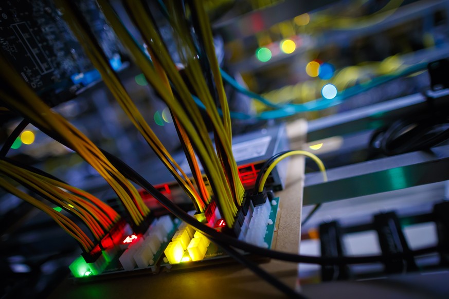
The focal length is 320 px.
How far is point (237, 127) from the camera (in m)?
0.422
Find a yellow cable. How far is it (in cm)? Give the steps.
Position in the image: (289, 154)
Endpoints: (263, 174), (320, 160)
Size in pixels = √((320 - 263)² + (174 - 160)²) = 59 px
Actual size ≈ 5.3 cm
Depth = focal length · actual size / size in pixels = 320 · 5.3 / 59 = 28.7 cm
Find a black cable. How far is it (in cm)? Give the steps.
Position in the image: (238, 242)
Endpoints: (102, 150), (433, 250)
Size in pixels = √((433 - 102)² + (250 - 150)²) = 346 px
Actual size ≈ 22.7 cm
Depth = focal length · actual size / size in pixels = 320 · 22.7 / 346 = 21.0 cm
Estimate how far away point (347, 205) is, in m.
0.419
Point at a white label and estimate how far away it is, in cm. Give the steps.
Position in the image: (242, 150)
Endpoints: (181, 168), (271, 139)
Size in pixels = √((271 - 181)² + (168 - 139)²) = 95 px
Actual size ≈ 9.3 cm
Depth = focal length · actual size / size in pixels = 320 · 9.3 / 95 = 31.3 cm
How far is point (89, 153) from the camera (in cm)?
22.0
